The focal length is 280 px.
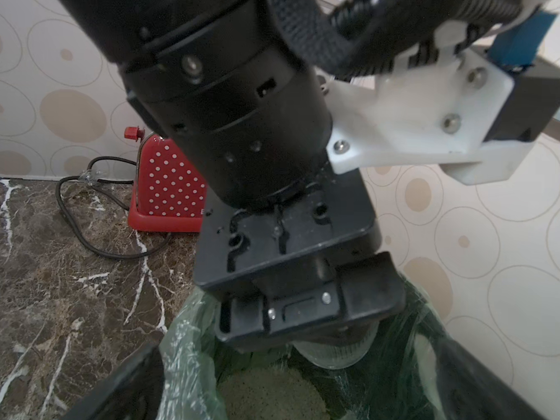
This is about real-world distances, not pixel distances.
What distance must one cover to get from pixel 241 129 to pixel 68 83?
2.050 feet

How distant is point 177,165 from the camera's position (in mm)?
482

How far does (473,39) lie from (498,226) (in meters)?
0.39

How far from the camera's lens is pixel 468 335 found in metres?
0.42

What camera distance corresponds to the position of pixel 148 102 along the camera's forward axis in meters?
0.08

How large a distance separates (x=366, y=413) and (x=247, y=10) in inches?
13.84

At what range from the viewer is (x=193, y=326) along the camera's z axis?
17.5 cm

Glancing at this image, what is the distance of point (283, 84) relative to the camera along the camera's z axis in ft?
0.26

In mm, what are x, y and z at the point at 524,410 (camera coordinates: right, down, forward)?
(55, 42, 62)

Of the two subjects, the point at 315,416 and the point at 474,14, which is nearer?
the point at 474,14

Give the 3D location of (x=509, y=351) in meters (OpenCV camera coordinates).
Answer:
(0.315, 0.179, 0.372)

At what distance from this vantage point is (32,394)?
338 millimetres

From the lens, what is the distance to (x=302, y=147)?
93 mm

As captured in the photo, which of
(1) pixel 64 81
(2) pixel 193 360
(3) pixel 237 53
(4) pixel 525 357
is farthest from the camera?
(1) pixel 64 81

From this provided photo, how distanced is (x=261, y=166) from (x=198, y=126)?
0.072ft

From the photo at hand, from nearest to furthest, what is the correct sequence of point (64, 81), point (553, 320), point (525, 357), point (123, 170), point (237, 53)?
1. point (237, 53)
2. point (553, 320)
3. point (525, 357)
4. point (64, 81)
5. point (123, 170)

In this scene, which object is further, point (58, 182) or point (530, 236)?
point (58, 182)

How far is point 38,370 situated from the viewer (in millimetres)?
355

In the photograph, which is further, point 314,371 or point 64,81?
point 64,81

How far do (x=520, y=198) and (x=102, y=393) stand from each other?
463mm

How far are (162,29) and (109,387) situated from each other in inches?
3.36

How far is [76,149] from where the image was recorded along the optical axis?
2.008ft

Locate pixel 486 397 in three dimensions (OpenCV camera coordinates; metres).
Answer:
(0.051, 0.043, 0.068)
